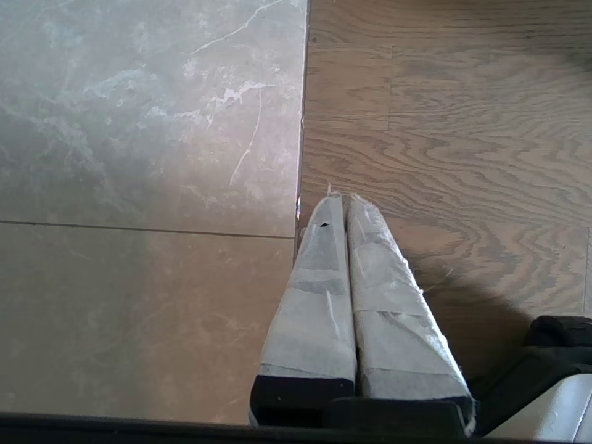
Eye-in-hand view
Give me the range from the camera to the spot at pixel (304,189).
0.598 m
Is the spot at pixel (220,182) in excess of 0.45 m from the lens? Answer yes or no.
yes
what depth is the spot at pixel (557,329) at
0.491 m
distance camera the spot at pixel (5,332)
0.634 m
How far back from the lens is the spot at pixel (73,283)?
0.617 m
